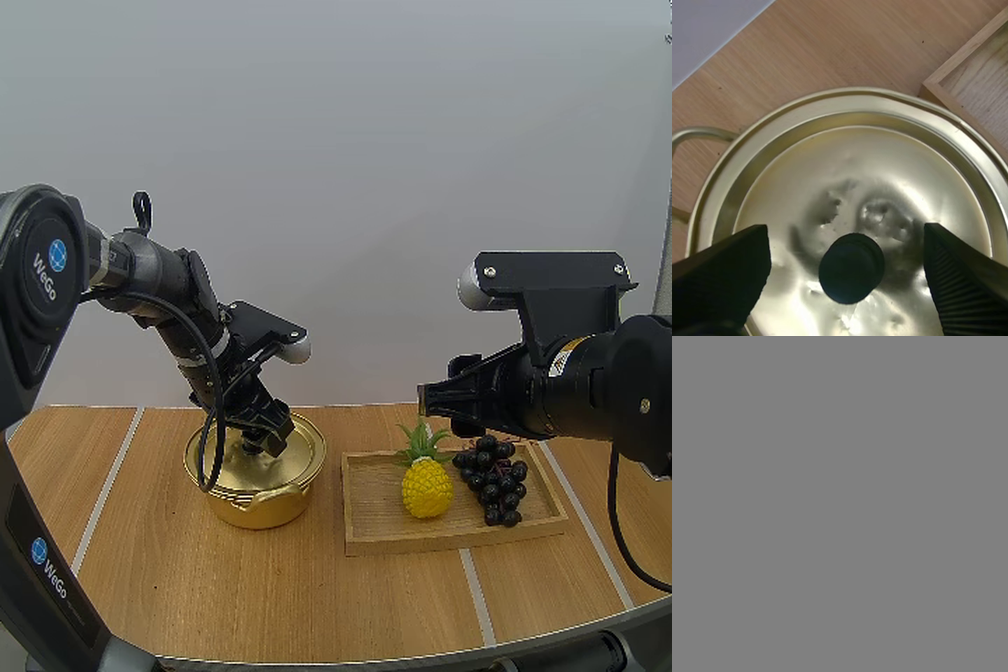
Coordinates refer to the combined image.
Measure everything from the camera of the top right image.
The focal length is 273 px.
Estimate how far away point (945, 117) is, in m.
0.137
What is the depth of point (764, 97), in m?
0.224
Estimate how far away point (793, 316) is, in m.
0.133
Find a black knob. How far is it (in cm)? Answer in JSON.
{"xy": [850, 267], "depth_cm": 10.6}
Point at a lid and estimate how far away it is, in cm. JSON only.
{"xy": [877, 176], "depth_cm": 13.8}
